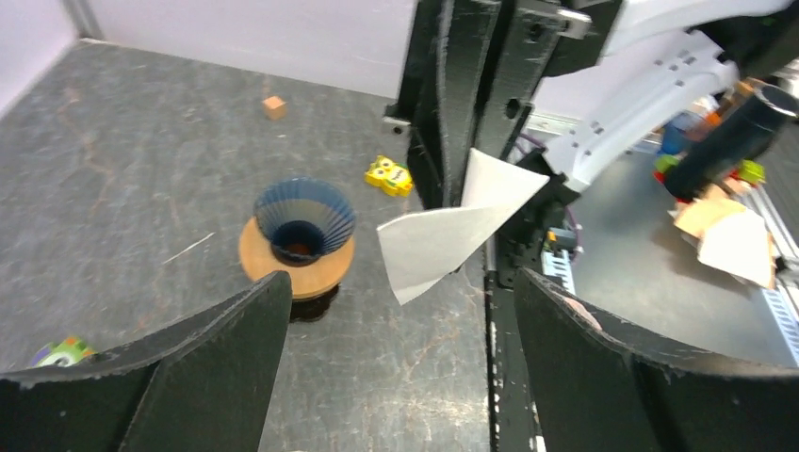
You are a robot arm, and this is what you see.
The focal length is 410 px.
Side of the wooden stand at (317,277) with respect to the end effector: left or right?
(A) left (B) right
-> (A)
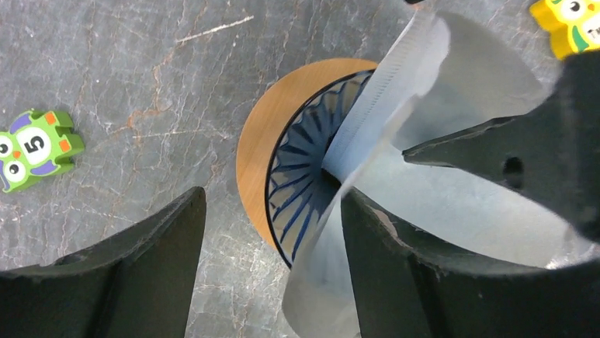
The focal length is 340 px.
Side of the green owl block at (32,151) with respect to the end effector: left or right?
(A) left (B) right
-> (A)
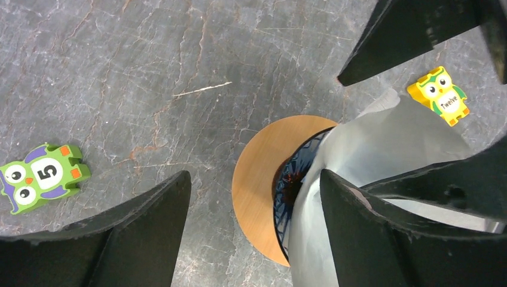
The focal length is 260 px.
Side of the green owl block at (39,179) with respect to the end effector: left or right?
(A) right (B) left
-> (B)
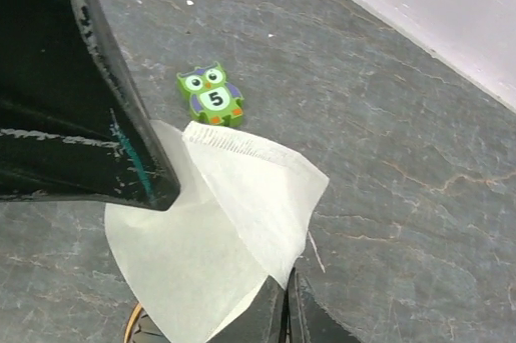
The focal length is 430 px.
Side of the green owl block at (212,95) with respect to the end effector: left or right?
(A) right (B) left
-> (B)
